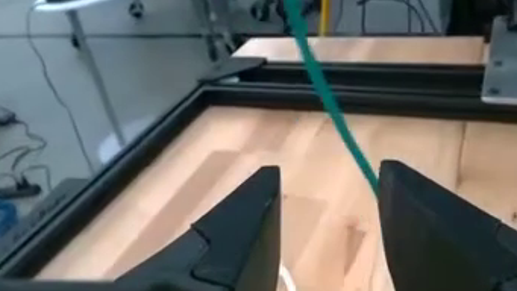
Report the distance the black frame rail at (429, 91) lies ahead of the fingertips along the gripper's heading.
0.324m in the pointing direction.

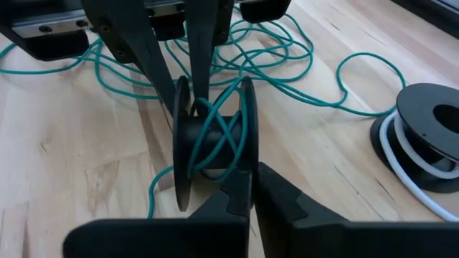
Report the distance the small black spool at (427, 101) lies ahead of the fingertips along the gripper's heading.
0.051m in the pointing direction.

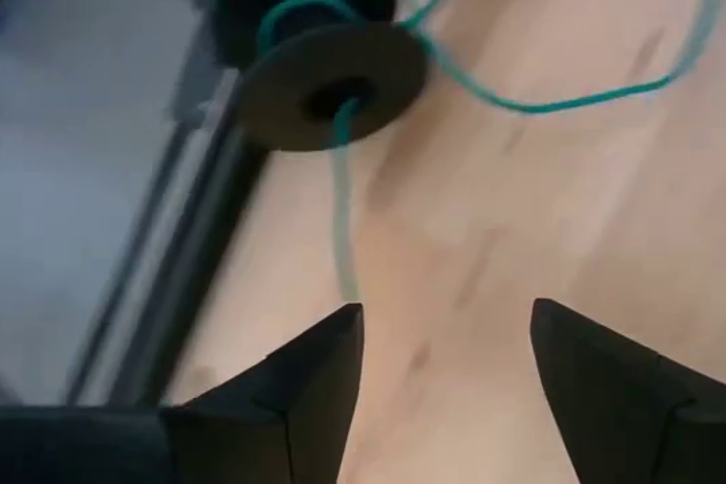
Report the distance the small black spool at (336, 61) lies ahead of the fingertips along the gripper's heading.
0.049m in the pointing direction.

